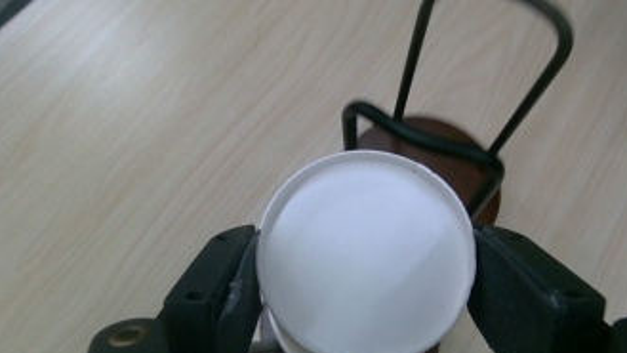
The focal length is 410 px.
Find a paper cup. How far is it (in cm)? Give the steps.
Position in the image: (366, 252)
Opposite edges: (258, 269), (473, 269)
Size in the image = 473 - 258 = 215 px
Real size ≈ 4.7 cm
Distance = focal length × real size / size in the image = 410 × 4.7 / 215 = 9.0 cm
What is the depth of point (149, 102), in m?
0.315
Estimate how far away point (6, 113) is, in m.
0.317
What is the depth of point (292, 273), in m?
0.090
